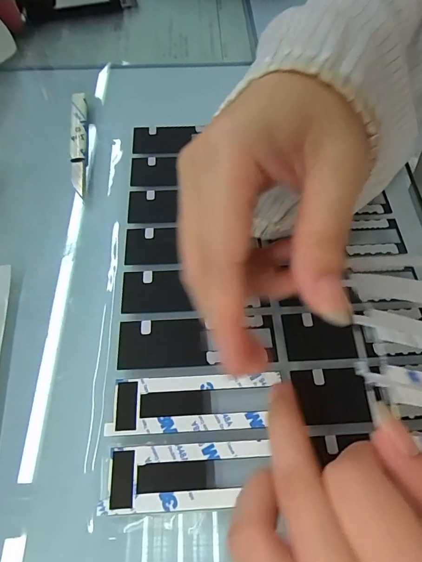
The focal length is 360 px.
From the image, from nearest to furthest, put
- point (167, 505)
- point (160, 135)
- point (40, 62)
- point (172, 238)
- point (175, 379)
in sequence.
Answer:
point (167, 505)
point (175, 379)
point (172, 238)
point (160, 135)
point (40, 62)

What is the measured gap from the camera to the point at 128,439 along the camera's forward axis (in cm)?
17.6

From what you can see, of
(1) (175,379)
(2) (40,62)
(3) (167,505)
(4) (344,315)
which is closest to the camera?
(4) (344,315)

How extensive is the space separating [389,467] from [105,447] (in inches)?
4.89

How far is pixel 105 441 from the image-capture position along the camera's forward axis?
17.6 centimetres

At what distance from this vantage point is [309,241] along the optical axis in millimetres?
132

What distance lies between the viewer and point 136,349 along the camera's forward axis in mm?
199

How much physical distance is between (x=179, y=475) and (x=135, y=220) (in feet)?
0.508

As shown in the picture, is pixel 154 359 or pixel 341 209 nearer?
pixel 341 209

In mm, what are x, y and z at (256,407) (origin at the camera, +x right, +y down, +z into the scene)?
(23, 64, 184)

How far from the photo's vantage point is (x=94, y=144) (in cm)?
27.6

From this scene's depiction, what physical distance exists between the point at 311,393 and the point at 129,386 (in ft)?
0.312

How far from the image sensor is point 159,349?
0.199 metres

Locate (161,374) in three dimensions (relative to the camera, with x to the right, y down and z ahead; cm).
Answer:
(-2.6, 5.0, 19.2)

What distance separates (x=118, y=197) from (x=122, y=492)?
18.1 centimetres

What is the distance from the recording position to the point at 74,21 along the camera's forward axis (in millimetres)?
366

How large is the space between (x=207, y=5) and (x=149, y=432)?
1.361 ft

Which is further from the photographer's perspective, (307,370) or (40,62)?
(40,62)

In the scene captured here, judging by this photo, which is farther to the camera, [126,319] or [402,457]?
[126,319]

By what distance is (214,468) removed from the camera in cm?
17.1

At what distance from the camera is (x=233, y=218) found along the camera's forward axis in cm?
13.0

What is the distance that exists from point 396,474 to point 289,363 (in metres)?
0.078

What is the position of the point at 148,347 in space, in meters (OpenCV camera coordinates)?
(-0.034, 0.037, 0.199)
